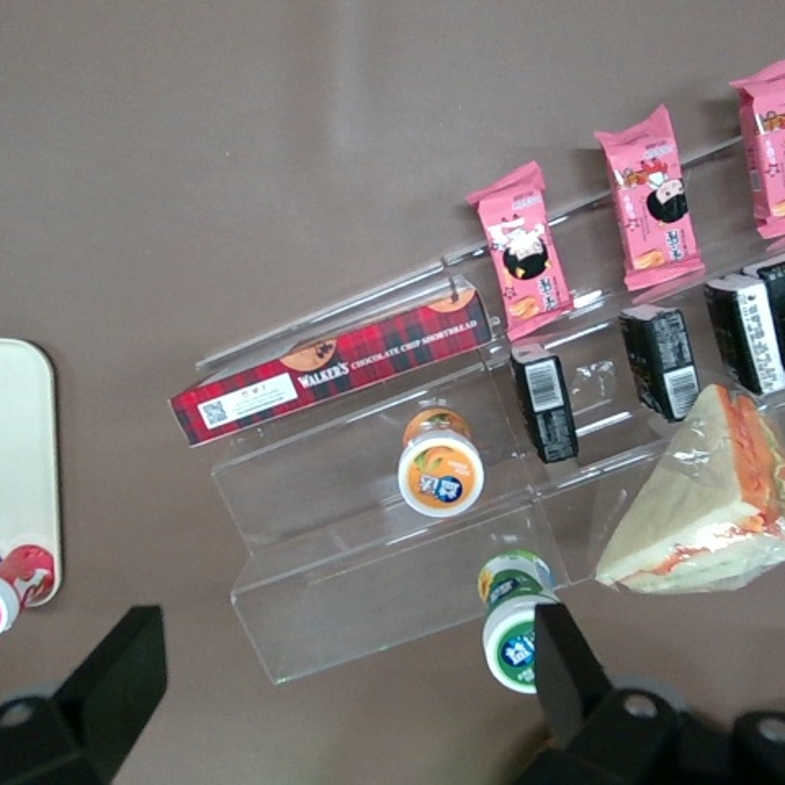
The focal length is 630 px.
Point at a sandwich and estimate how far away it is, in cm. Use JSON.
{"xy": [720, 514], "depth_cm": 32.2}
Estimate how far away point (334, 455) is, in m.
0.575
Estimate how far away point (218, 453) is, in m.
0.589
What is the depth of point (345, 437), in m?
0.565
